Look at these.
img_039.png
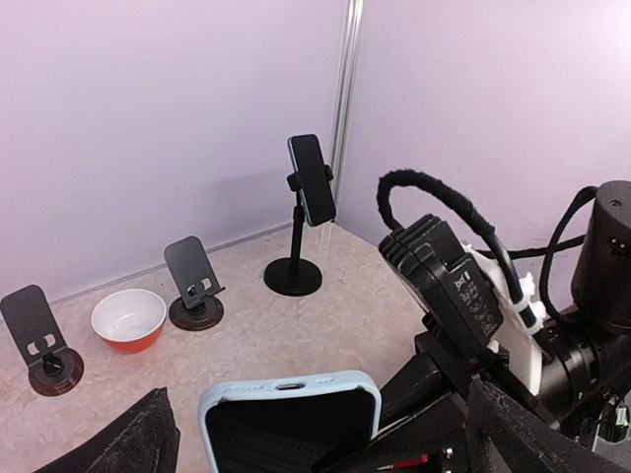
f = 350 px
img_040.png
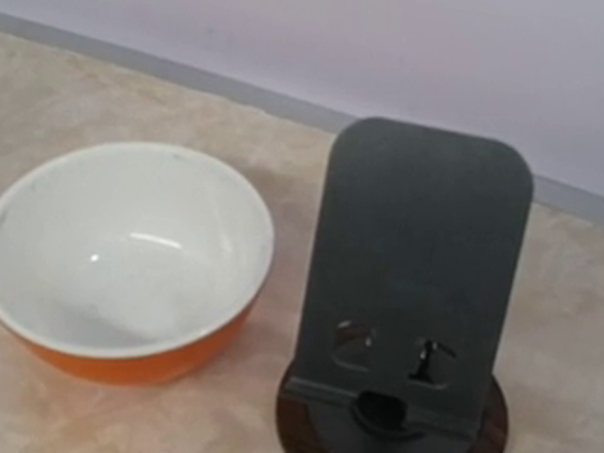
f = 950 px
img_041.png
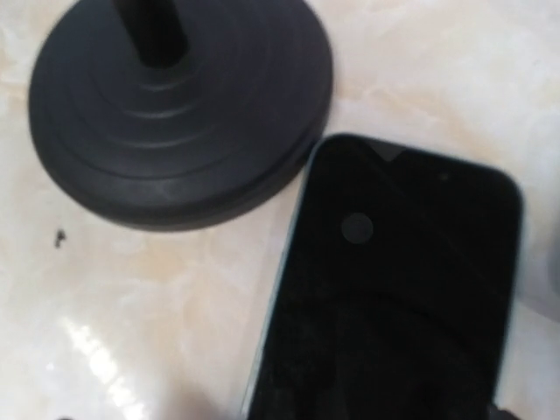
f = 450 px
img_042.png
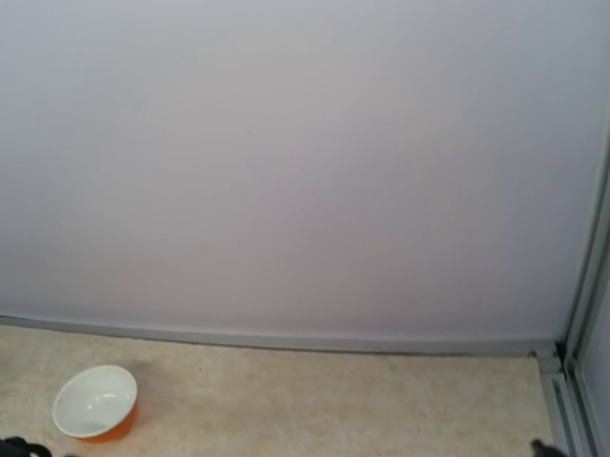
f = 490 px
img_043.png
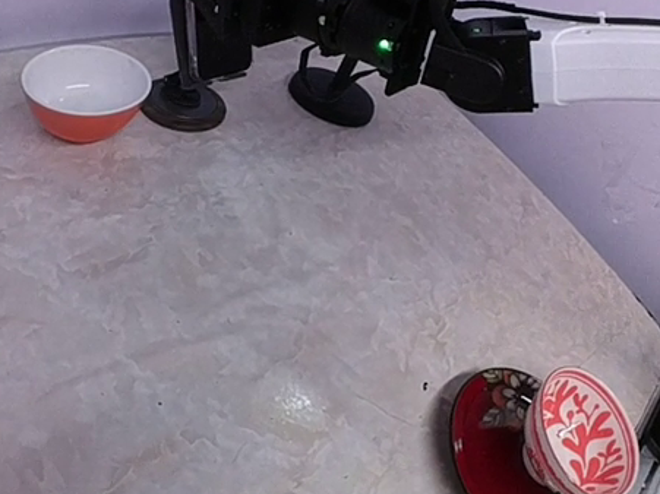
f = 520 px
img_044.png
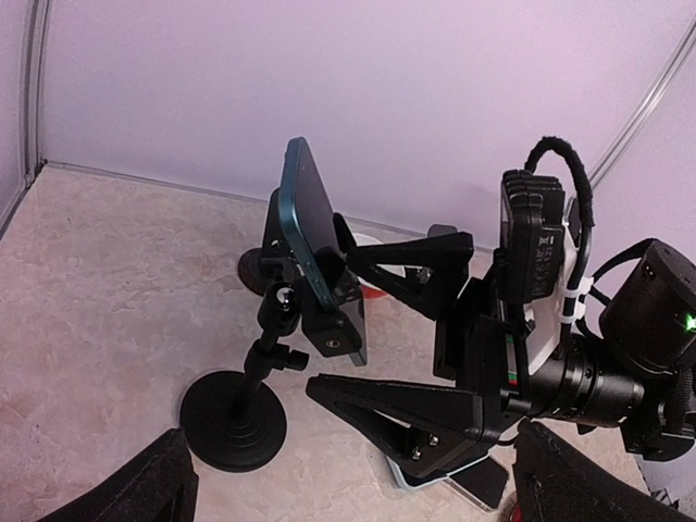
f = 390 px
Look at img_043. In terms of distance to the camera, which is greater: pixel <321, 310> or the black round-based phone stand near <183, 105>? black round-based phone stand near <183, 105>
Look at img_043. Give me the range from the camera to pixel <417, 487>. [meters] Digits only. 0.329
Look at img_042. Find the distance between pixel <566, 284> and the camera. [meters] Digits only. 0.604
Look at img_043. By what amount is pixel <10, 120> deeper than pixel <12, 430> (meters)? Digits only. 0.159
